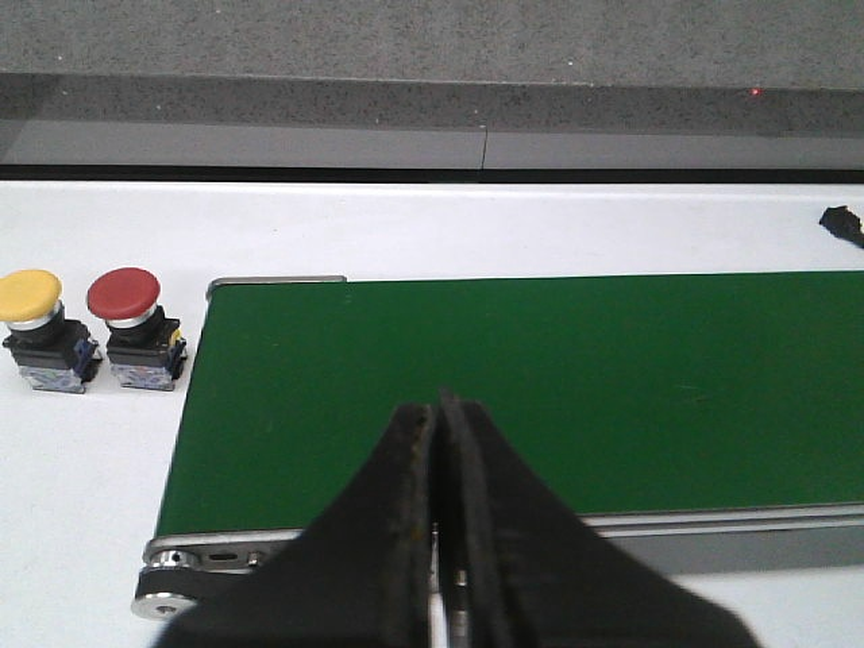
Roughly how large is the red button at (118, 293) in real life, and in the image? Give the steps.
True size ≈ 3.7 cm
Opposite edges: (88, 293), (158, 293)
Apparent size = 158 - 88 = 70 px
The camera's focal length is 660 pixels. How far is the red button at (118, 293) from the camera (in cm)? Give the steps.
Depth = focal length · true size / apparent size = 660 · 3.7 / 70 = 34.9 cm
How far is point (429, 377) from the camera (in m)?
0.345
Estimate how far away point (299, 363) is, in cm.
34.8
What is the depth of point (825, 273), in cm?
40.9
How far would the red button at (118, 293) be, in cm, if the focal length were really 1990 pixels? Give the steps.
Depth = focal length · true size / apparent size = 1990 · 3.7 / 70 = 105.2 cm
